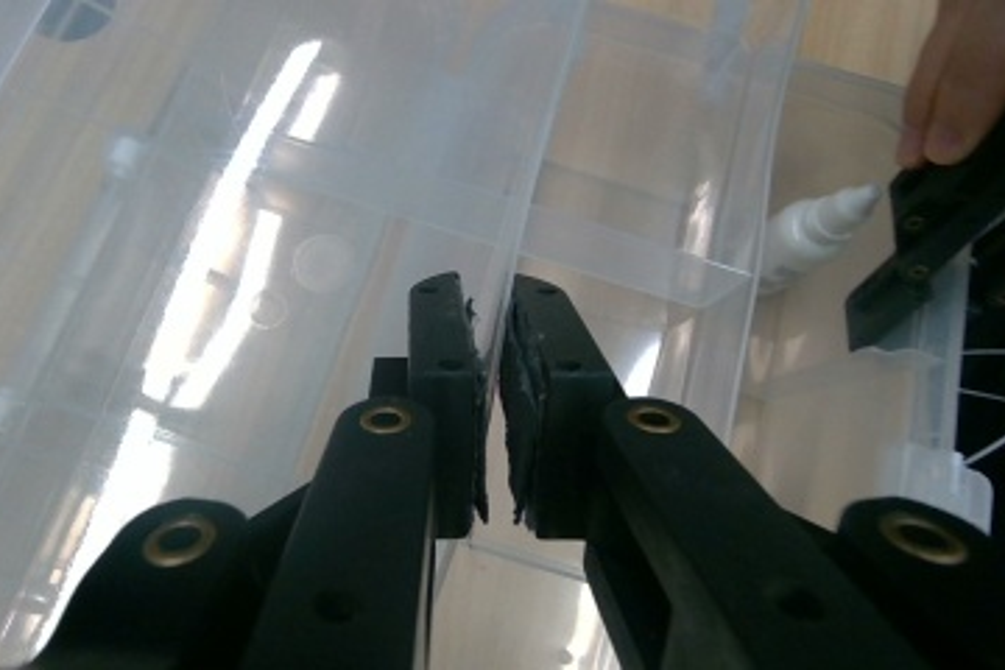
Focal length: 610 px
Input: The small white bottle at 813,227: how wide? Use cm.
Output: approximately 2.9 cm
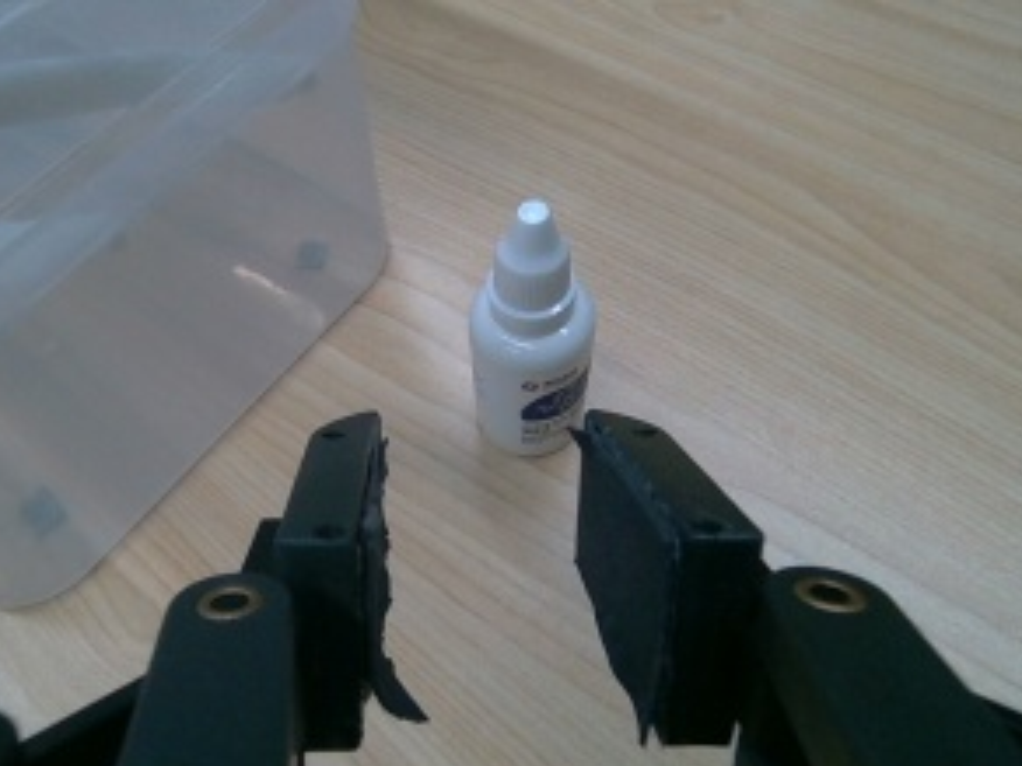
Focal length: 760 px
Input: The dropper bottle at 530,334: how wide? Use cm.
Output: approximately 2.9 cm
